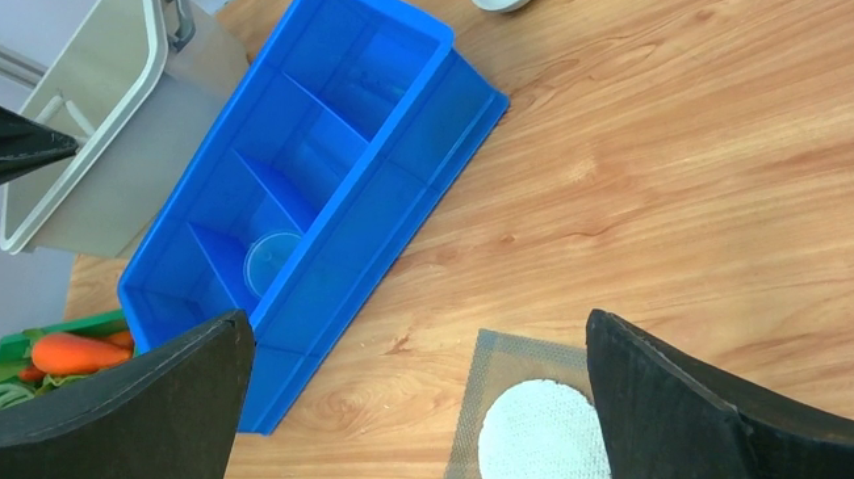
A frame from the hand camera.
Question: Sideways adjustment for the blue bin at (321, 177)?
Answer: left 8.4 cm

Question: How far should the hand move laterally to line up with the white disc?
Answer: right 7.8 cm

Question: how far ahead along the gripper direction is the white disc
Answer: 4.3 cm

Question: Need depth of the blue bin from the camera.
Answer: 51.2 cm

